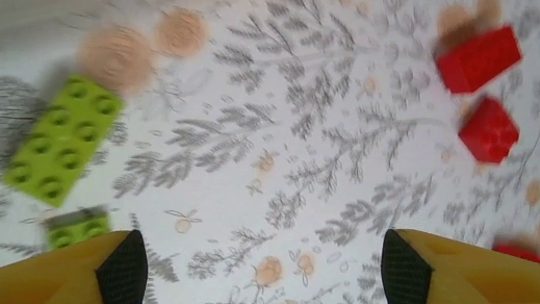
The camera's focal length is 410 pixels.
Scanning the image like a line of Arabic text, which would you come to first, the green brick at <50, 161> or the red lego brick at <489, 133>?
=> The red lego brick.
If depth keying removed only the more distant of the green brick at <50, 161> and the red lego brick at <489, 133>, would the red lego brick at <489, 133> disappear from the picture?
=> Yes.
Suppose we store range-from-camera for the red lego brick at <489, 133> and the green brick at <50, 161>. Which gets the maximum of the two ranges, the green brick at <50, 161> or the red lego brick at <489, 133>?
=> The red lego brick.
